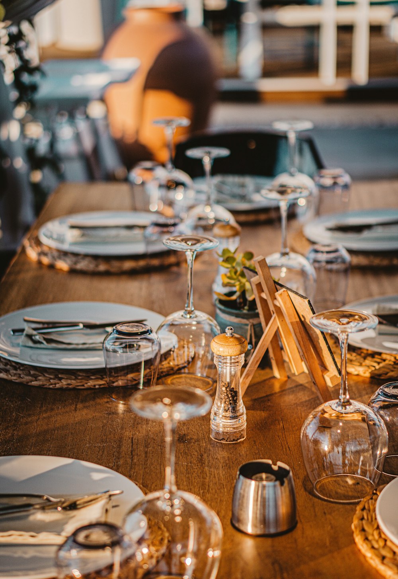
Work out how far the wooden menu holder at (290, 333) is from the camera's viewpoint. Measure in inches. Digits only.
58.7
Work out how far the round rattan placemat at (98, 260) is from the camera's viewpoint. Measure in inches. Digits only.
81.3
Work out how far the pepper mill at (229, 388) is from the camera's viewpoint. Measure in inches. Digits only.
55.4
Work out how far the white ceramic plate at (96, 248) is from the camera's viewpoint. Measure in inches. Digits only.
83.3
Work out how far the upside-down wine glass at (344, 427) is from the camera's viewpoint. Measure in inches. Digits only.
51.3
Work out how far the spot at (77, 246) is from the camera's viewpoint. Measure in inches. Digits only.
83.7
